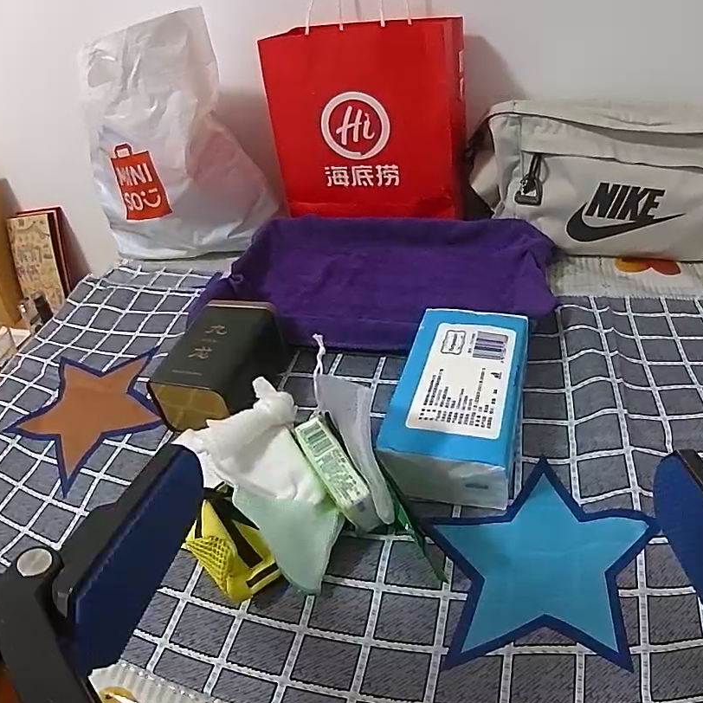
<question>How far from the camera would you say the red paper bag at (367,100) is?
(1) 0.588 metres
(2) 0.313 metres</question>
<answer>1</answer>
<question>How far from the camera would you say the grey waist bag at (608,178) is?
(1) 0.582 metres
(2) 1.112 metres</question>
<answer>1</answer>
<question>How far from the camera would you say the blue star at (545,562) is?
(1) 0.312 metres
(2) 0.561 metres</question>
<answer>1</answer>
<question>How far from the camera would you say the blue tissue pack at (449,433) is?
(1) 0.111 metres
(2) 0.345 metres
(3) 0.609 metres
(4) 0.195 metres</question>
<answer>2</answer>
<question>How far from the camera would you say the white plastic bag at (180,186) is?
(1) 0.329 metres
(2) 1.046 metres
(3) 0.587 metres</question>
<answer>3</answer>
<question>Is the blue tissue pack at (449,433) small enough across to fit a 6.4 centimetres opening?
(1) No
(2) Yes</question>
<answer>1</answer>
